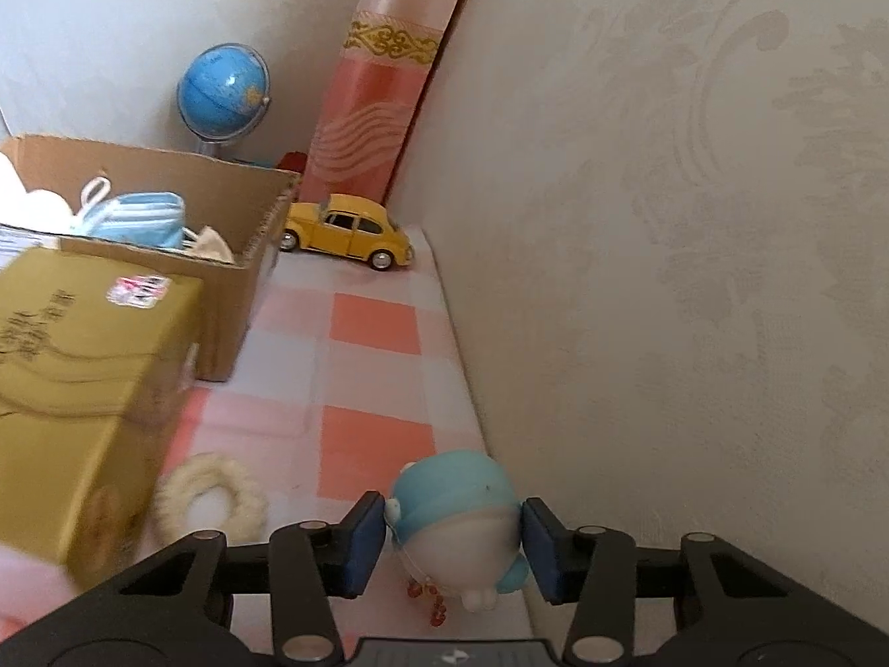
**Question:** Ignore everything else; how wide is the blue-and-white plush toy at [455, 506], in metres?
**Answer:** 0.037 m

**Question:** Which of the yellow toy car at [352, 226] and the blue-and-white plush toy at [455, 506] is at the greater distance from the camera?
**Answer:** the yellow toy car

